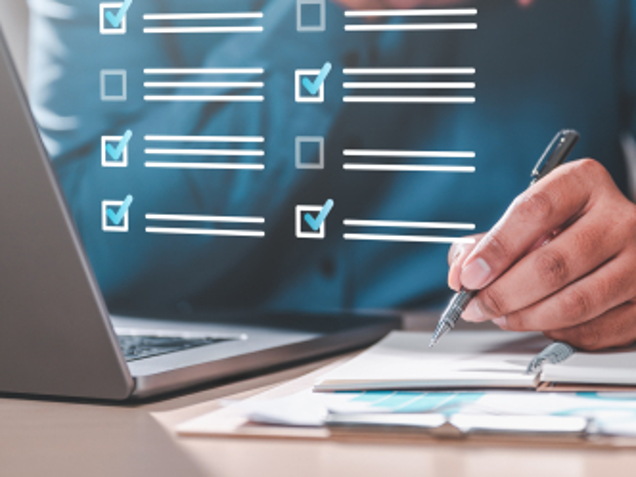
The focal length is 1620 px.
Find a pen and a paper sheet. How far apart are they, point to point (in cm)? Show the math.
Pen: pixel (539, 173), depth: about 94.3 cm
Paper sheet: pixel (527, 403), depth: about 79.1 cm
Offset across the image: about 11.6 cm
Depth offset = 94.3 - 79.1 = 15.2 cm
Straight-line distance = sqrt(offset across the image^2 + depth offset^2) = sqrt(11.6^2 + 15.2^2) = 19.1 cm
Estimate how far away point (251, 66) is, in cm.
122.2
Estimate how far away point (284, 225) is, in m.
1.226
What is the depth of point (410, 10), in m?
1.167
